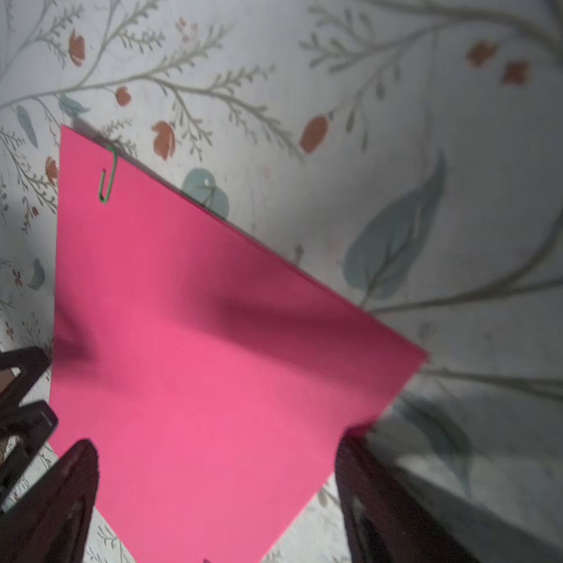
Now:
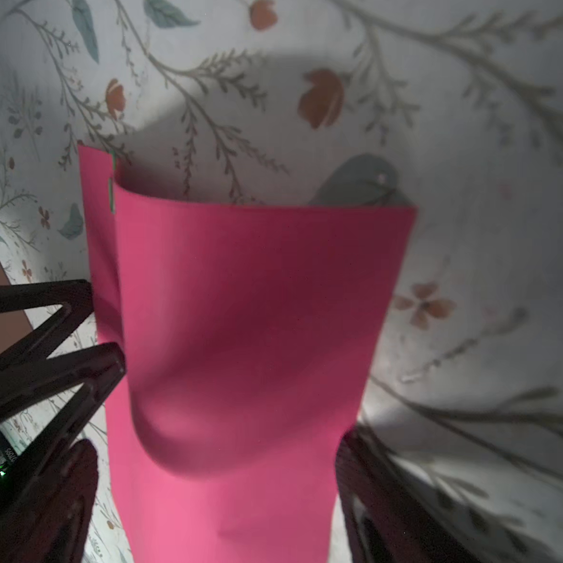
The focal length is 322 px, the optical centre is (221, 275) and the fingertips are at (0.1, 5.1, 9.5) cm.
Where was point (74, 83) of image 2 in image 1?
[25, 166]
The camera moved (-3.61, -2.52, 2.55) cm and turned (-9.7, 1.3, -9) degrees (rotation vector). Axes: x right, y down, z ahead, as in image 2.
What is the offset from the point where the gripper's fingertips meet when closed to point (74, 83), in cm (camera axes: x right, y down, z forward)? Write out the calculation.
In image 1: (25, 166)
Lens distortion: small
With the camera's turn undone = (25, 166) rotated by (9.7, -1.3, 9) degrees = (23, 65)
Disparity in x = 23 - 74 = -51 px
Pixels from centre = 23 - 221 = -198 px
Depth = (focal length * move right - pixels from centre * move ahead) / disparity = (322 * (-3.61) - (-198) * 2.55) / (-51) = (-1162.42 - (-504.9)) / (-51) = -657.52 / (-51) = 12.9 cm
Right of the camera: about -5.8 cm
Down from the camera: about -7.2 cm
From the fingertips = (right, down, depth) - fingertips = (-5.8, -7.2, 12.9) - (0.1, 5.1, 9.5) = (-5.9, -12.3, 3.4) cm
Between the fingers? no
